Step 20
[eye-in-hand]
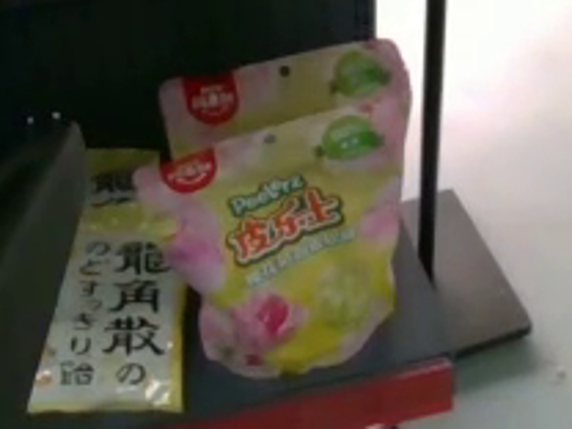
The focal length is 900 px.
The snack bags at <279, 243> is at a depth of twenty-four inches.
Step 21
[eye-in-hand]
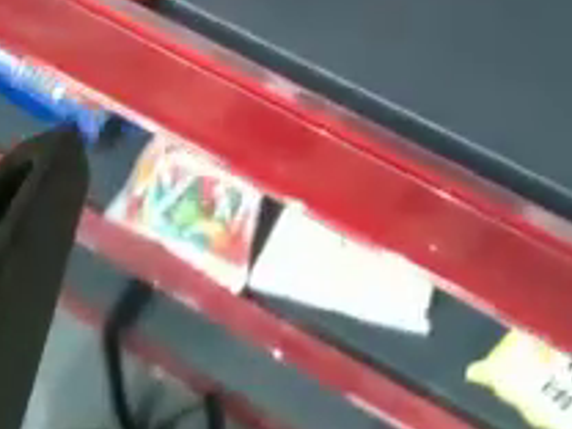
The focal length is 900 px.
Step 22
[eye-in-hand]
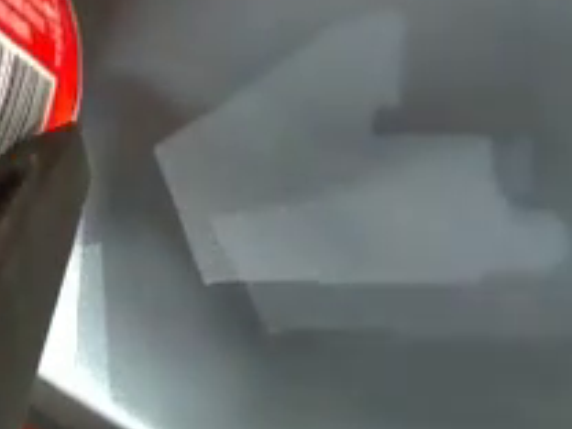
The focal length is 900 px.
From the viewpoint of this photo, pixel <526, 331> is five inches away.
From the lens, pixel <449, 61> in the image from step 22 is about six inches away.
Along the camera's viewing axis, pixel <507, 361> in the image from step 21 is twenty-four inches out.
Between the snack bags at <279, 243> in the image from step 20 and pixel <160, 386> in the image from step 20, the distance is six inches.
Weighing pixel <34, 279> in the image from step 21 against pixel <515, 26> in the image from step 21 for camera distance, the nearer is pixel <34, 279> in the image from step 21.
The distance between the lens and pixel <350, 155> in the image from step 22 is six inches.
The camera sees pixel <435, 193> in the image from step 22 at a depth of six inches.
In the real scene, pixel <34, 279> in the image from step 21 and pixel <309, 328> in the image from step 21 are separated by twenty-two inches, point to point.
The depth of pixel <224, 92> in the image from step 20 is twenty-four inches.
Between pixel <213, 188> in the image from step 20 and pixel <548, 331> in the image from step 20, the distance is thirty-seven inches.
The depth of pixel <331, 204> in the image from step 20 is twenty-four inches.
